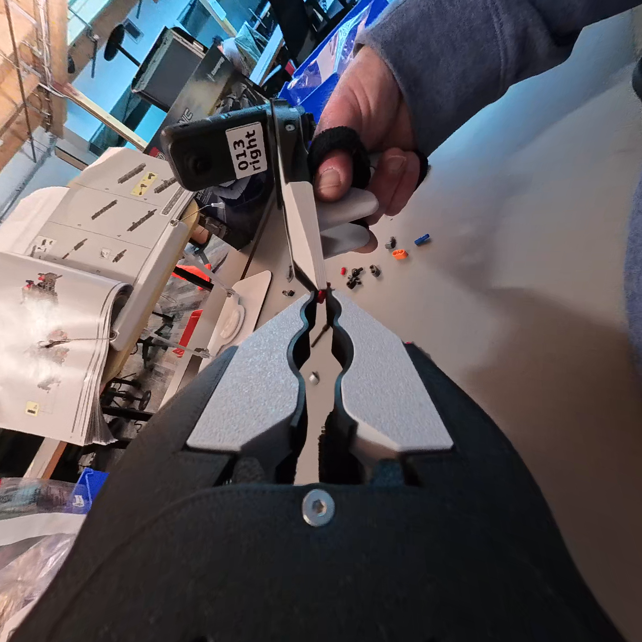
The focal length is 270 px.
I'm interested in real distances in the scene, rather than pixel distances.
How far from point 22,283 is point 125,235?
14.0 centimetres

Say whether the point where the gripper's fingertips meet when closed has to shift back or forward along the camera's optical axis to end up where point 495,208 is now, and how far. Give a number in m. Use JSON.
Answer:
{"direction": "forward", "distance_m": 0.099}

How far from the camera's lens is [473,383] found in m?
0.204

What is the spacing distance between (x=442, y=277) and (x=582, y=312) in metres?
0.105

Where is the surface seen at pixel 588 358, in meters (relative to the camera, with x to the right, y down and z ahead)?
(0.165, 0.023, 0.166)

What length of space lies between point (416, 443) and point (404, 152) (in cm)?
20.8

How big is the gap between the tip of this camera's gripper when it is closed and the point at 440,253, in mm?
179

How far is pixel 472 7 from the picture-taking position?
0.171 m

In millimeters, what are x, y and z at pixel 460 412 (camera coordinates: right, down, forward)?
(37, 24, 71)

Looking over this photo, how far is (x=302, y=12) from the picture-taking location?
1.918 m

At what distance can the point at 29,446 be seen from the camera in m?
1.716

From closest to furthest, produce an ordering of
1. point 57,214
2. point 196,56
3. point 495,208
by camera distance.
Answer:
point 495,208, point 57,214, point 196,56

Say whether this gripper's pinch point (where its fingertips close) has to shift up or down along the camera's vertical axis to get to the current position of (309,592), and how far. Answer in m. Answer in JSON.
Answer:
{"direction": "down", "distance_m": 0.056}

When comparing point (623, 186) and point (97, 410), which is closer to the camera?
point (623, 186)

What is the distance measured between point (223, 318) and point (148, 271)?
0.207 metres

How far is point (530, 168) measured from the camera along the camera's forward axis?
0.243m

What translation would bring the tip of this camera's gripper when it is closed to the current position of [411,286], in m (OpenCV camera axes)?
(0.094, -0.021, 0.129)

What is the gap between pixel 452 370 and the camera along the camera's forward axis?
21.8cm

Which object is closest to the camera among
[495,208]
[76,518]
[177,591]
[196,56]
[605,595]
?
[177,591]

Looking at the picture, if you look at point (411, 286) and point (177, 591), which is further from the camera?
point (411, 286)

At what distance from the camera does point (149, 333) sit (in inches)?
16.22

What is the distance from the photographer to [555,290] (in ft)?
0.631

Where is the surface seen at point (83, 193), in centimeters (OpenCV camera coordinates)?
(-39.3, -21.0, 44.4)

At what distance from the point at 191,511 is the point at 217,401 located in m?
0.029

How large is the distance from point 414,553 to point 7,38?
7376 mm

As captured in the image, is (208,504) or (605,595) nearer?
(208,504)

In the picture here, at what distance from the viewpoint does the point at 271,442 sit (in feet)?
0.221
